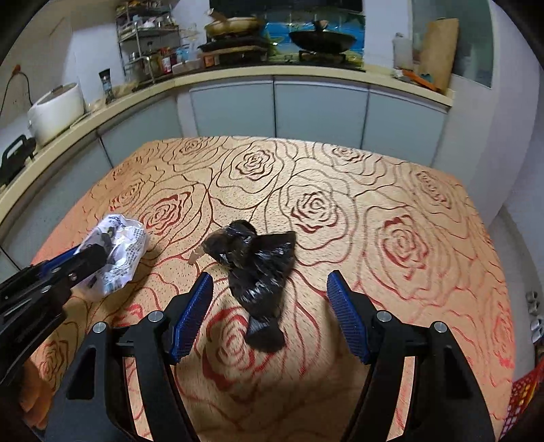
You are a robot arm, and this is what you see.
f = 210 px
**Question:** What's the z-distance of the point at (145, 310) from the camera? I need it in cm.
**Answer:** 13.8

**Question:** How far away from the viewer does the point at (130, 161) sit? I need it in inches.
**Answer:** 13.2

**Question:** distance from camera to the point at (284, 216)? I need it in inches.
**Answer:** 8.0

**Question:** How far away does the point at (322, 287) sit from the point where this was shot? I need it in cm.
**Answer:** 15.0

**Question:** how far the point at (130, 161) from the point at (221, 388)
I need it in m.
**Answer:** 0.412

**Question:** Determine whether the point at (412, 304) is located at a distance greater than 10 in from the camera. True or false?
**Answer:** false

